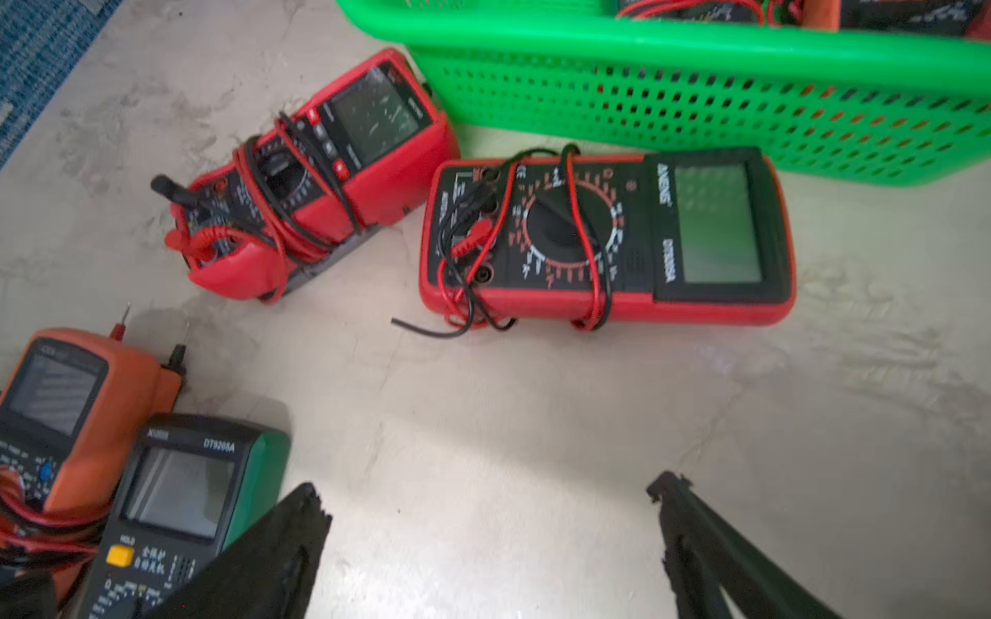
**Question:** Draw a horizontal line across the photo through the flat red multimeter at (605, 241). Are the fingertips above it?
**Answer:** no

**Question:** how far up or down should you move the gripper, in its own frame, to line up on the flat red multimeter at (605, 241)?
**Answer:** up: 1.4 in

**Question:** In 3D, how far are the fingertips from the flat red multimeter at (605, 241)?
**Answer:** 5.2 in

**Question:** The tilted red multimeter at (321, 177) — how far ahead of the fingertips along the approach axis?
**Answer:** 5.8 in

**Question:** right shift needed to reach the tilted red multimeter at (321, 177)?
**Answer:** no

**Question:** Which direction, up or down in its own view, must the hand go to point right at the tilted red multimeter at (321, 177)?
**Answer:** up

